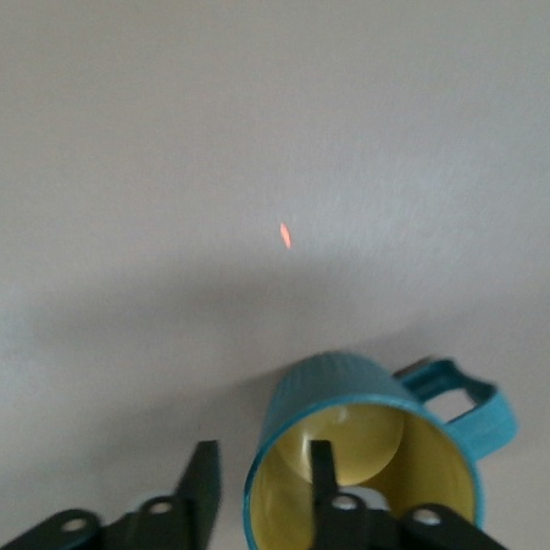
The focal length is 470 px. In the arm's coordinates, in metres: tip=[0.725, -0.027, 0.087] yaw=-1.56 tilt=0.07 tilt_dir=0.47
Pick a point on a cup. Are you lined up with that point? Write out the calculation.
Cup: pixel (316, 390)
Where the gripper would land: (263, 466)
Error right in the picture ≈ 0.019 m
Error up in the picture ≈ 0.022 m
Picture right, in the arm's axes = (cos(yaw), sin(yaw)) = (cos(-1.56), sin(-1.56)) = (0.011, -1.000)
Picture up, in the arm's axes = (-sin(yaw), cos(yaw)) = (1.000, 0.011)
Move = error right × picture right + error up × picture up = 0.019 × (0.011, -1.000) + 0.022 × (1.000, 0.011) = (0.022, -0.019) m
Goal = tip + move = (0.725, -0.027) + (0.022, -0.019) = (0.747, -0.046) m
Distance to move = √(0.022² + (-0.019)²) = 0.029 m
Lined up (within 0.02 m)? 0.029 ≥ 0.02, so no
